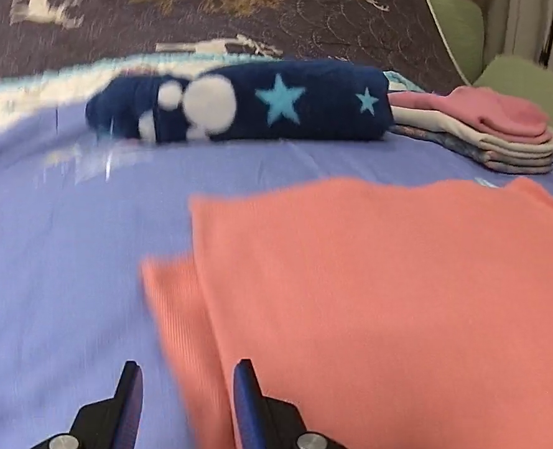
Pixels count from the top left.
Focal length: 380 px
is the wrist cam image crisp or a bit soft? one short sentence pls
It's a bit soft, with some blur across the fabrics.

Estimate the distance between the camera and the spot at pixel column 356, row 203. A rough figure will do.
297 millimeters.

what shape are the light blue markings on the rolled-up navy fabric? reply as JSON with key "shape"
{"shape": "star"}

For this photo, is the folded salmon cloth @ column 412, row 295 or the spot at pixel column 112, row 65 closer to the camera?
The folded salmon cloth @ column 412, row 295.

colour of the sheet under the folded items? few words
blue, slightly purplish

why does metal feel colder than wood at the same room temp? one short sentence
Metal conducts heat away from your skin faster than wood does.

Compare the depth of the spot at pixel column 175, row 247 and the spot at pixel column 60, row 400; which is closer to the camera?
The spot at pixel column 60, row 400.

